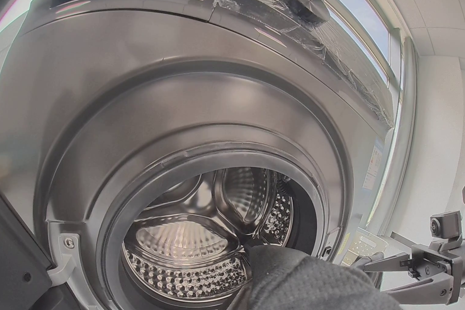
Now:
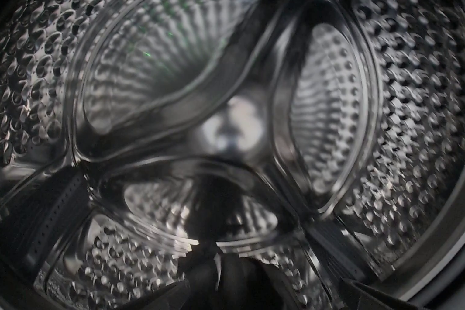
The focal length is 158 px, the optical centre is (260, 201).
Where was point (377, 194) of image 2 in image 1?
[276, 224]
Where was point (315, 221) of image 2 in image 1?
[249, 240]
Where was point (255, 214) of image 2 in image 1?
[215, 240]
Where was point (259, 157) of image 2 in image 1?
[210, 210]
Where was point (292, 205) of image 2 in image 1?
[233, 232]
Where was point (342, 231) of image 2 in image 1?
[262, 243]
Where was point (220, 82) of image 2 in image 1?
[193, 182]
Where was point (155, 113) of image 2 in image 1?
[163, 195]
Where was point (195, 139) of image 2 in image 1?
[182, 206]
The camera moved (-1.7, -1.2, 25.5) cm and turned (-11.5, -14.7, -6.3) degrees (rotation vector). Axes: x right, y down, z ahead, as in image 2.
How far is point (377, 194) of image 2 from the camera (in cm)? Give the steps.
Match in image 1: (276, 224)
Lens distortion: too large to triangulate
Estimated depth: about 22.7 cm
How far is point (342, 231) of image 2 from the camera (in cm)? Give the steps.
Match in image 1: (262, 243)
Lens distortion: too large to triangulate
Estimated depth: about 26.1 cm
